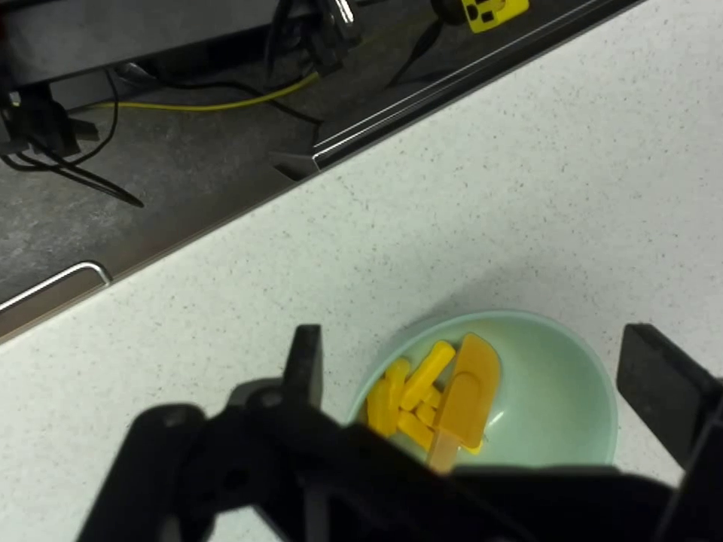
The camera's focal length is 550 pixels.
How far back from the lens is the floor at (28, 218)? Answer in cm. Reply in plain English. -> From the viewpoint of this photo, the floor at (28, 218) is 121.7 cm away.
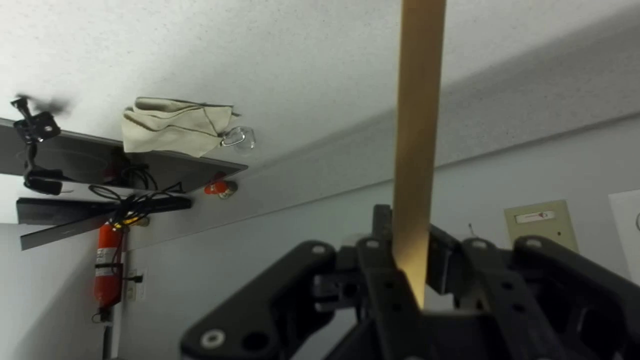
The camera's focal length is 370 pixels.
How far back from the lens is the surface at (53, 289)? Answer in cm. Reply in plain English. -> From the viewpoint of this photo, the surface at (53, 289) is 128.1 cm away.
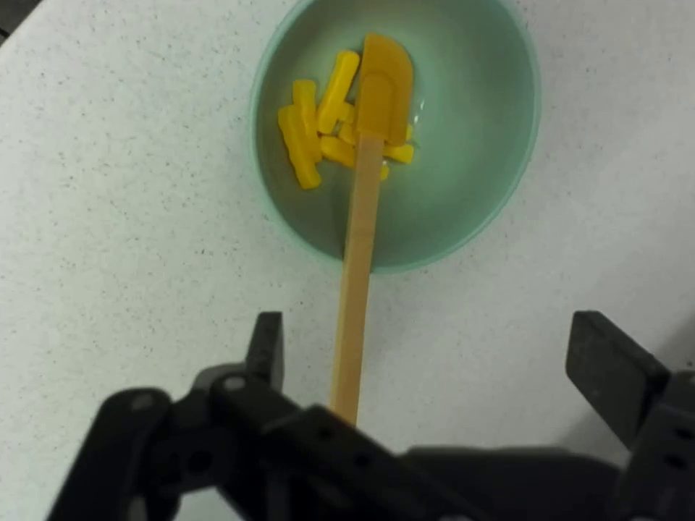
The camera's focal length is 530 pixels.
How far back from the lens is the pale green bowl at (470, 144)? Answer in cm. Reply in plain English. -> From the viewpoint of this photo, the pale green bowl at (470, 144) is 35.3 cm away.
